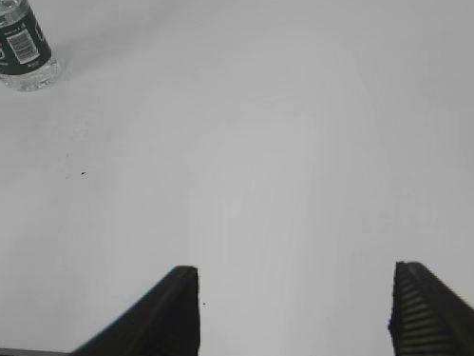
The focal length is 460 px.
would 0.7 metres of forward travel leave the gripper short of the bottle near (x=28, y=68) no
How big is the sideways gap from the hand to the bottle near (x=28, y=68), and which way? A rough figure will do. 0.24 metres left, approximately.
